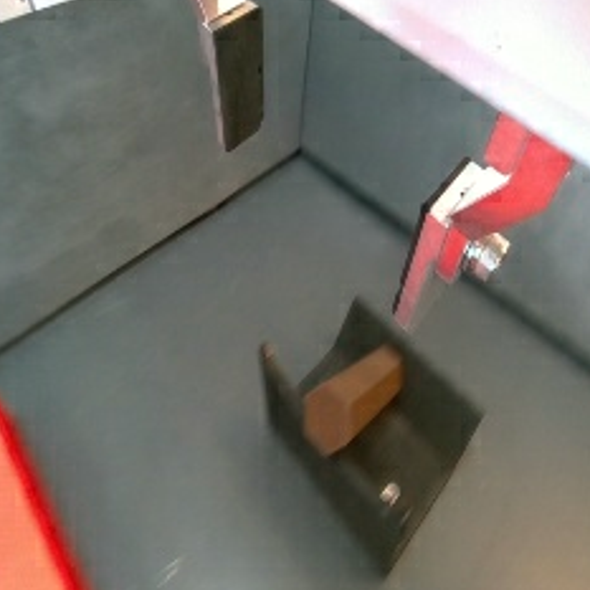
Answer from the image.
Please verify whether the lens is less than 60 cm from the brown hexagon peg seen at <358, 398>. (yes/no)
yes
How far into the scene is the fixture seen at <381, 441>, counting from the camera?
30.2 cm
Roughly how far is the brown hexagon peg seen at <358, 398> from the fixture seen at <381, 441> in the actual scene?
7.7 cm
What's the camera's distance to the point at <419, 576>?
25.9 cm
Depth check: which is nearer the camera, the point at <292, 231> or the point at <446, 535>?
the point at <446, 535>
